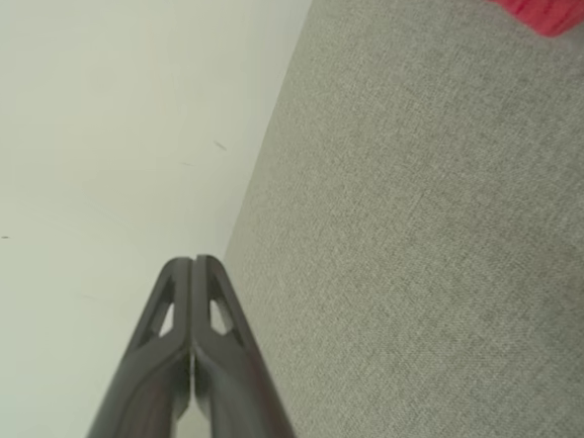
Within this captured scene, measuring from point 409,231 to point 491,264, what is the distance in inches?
1.97

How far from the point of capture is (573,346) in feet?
0.524

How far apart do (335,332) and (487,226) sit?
0.106 m

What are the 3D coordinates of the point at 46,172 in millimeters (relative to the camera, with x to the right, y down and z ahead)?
(-251, -50, 476)

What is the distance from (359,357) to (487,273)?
0.081m

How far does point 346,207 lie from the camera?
29.6cm

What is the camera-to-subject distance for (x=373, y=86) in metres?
0.298

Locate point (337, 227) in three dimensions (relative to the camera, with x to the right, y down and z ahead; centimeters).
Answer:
(2.6, 0.5, 30.0)

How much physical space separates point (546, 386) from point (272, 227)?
0.844ft

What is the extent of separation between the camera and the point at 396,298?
0.763 ft

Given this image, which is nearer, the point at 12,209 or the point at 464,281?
the point at 464,281

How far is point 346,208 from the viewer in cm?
29.6

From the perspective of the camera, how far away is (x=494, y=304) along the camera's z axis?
0.186m

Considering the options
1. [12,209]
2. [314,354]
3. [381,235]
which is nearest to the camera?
[381,235]

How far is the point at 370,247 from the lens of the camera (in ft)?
0.856

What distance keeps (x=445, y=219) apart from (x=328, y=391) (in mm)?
112

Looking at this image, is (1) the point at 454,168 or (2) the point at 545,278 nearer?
(2) the point at 545,278

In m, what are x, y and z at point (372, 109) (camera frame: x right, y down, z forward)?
(0.044, -0.062, 0.294)

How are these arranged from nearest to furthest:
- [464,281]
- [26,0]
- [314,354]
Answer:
[464,281], [314,354], [26,0]

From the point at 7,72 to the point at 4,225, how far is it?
0.511 feet

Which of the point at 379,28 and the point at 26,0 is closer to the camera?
the point at 379,28

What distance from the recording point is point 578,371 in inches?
6.17

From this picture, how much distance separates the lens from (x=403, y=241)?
0.239 meters
